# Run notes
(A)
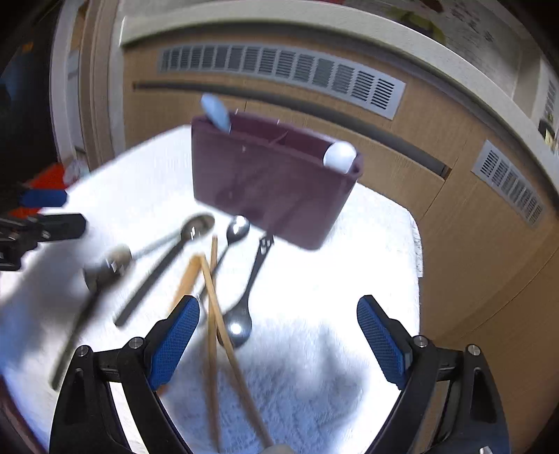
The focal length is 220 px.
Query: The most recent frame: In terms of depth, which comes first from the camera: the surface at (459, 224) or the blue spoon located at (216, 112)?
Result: the blue spoon located at (216, 112)
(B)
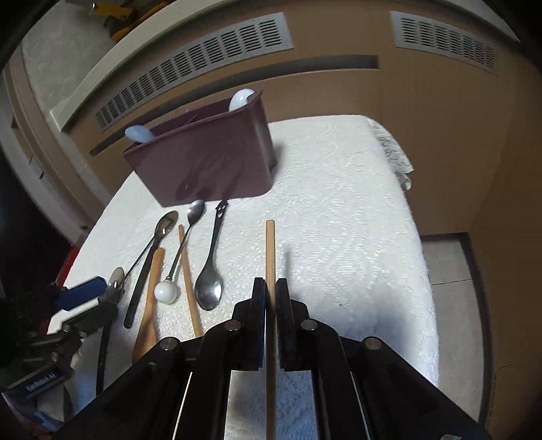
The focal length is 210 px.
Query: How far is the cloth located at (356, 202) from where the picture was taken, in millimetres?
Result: 195 millimeters
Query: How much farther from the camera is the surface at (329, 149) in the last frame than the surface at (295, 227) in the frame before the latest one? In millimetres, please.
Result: 39 millimeters
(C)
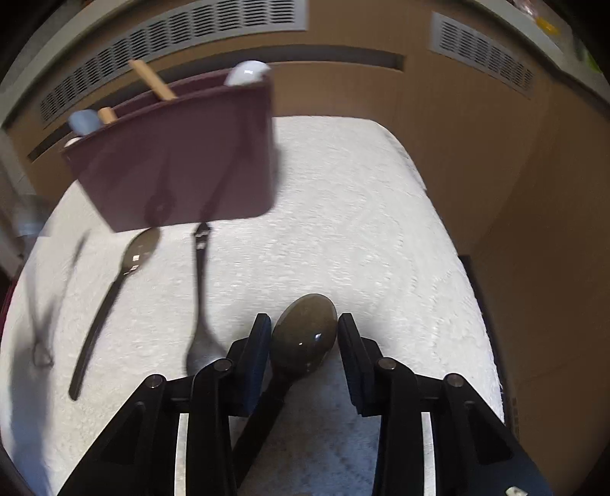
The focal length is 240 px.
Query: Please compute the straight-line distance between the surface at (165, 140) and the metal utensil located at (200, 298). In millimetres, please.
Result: 106 millimeters
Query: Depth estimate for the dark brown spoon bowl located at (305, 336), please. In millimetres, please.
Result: 110 millimeters
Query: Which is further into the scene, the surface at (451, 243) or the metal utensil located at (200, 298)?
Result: the surface at (451, 243)
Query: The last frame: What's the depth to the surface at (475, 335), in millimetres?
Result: 121 millimeters
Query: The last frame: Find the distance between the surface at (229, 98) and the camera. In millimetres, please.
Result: 103 millimeters
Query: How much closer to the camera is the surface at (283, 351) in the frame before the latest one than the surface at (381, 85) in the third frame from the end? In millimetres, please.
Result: 205 millimeters
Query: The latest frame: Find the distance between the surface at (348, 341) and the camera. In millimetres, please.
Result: 96 millimeters
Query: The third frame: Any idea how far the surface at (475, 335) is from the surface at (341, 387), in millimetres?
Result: 97 millimeters
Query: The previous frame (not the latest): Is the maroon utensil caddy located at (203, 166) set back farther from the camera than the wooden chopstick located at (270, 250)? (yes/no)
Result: yes
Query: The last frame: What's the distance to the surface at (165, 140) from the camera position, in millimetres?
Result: 117 millimeters
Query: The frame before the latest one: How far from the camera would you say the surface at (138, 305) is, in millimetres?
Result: 182 millimeters
